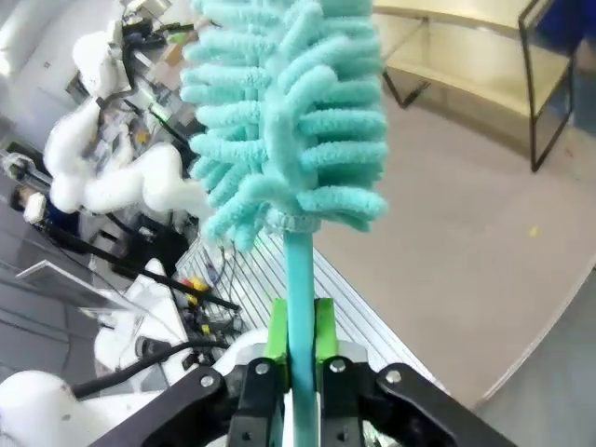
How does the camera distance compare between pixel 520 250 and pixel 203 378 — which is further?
pixel 520 250

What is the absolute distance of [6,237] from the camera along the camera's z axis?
9.563 feet

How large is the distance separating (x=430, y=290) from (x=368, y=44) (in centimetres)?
58.4

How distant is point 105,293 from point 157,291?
0.801ft

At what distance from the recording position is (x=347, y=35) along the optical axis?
0.094m

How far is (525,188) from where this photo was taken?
55.8cm

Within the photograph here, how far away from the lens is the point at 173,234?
2489mm

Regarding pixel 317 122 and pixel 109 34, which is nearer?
pixel 317 122

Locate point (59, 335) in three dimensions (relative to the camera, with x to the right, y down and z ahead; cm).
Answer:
(-270.1, 119.3, 300.0)

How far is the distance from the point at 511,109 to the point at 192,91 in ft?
1.848

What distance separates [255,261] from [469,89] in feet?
2.677

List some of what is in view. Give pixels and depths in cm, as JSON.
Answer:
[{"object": "shelves", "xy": [475, 56], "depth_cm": 56.0}, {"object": "duster", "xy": [289, 121], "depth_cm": 9.0}]

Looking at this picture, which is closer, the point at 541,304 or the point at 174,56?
the point at 541,304

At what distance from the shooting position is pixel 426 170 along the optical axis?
71.6 cm

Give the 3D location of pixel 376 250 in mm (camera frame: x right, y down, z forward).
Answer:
(168, 45, 710)

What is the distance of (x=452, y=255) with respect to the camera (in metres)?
0.604

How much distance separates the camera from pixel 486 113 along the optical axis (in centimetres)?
67.6

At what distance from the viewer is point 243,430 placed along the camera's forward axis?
7.6 cm
